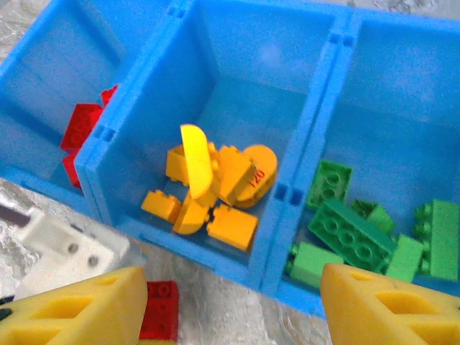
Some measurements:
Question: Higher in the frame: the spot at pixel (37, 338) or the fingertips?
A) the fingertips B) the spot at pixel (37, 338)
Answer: A

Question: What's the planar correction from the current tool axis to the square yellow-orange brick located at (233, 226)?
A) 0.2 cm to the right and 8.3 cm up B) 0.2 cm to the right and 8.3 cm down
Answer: B

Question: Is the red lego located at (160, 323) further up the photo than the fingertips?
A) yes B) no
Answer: B

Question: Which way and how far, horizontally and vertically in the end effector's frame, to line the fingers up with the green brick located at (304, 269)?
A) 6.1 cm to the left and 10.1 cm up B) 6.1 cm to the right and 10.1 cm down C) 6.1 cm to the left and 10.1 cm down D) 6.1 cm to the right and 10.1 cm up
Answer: B

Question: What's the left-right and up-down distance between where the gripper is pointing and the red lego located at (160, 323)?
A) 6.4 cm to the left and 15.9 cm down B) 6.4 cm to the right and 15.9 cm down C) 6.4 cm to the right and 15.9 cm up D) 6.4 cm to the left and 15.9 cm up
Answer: A

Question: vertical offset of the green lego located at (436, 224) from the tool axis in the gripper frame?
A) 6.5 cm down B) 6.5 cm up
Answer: A

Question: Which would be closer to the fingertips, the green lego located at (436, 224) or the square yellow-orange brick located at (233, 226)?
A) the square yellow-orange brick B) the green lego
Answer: A

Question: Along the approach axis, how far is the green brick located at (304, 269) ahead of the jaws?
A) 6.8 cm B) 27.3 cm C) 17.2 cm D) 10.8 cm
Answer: D

